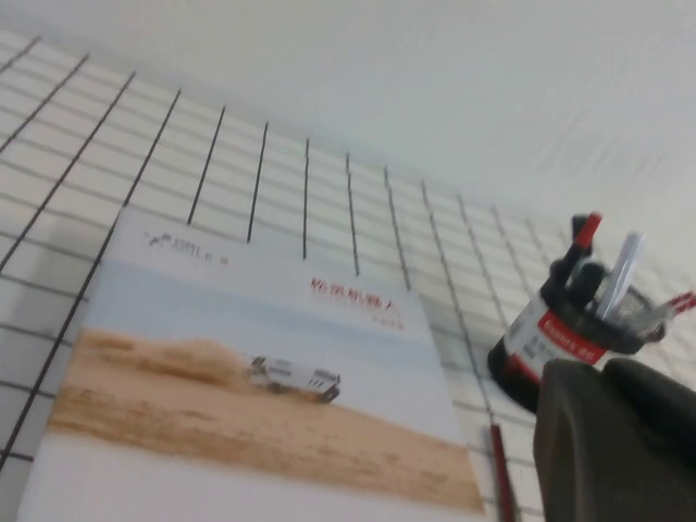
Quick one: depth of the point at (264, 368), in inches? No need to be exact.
~14 inches

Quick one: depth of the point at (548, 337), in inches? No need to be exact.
~19 inches

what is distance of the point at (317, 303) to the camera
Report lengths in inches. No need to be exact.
~16 inches

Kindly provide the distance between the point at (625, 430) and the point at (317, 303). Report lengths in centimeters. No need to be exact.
~34 centimeters

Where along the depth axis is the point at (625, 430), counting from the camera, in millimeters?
~86 millimeters

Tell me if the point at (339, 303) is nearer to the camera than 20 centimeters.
No

